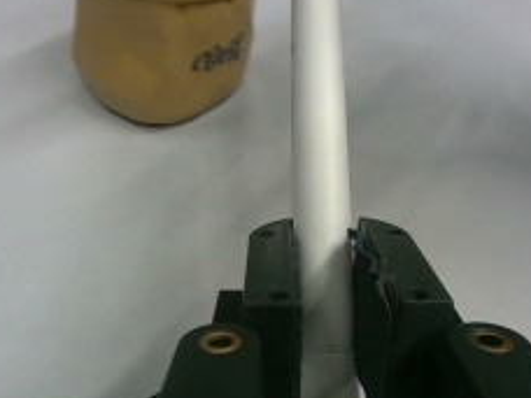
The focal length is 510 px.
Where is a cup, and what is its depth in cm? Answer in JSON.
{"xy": [161, 47], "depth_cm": 20.3}
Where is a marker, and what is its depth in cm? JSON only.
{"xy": [320, 178], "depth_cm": 9.2}
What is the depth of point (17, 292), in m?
0.173
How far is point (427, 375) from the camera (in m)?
0.074
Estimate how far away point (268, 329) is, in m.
0.072
